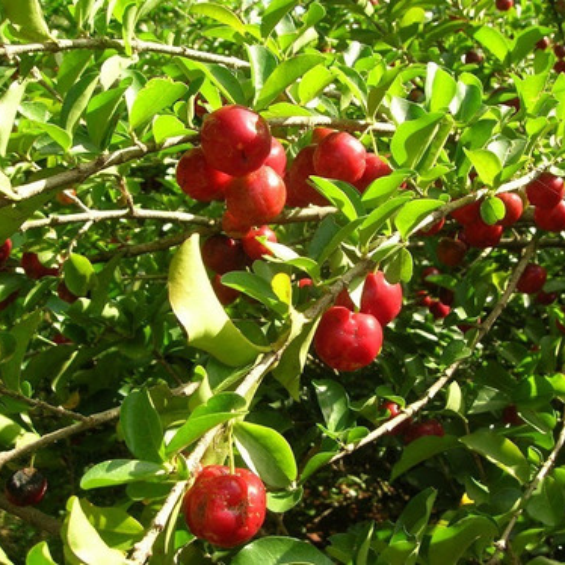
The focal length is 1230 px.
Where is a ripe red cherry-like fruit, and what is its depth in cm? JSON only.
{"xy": [225, 505], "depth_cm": 32.6}
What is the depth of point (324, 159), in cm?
41.9
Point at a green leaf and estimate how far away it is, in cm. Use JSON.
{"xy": [204, 310], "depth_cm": 33.9}
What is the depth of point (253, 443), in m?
0.356
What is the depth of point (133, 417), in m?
0.330
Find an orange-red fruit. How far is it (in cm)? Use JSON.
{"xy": [236, 139], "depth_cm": 38.0}
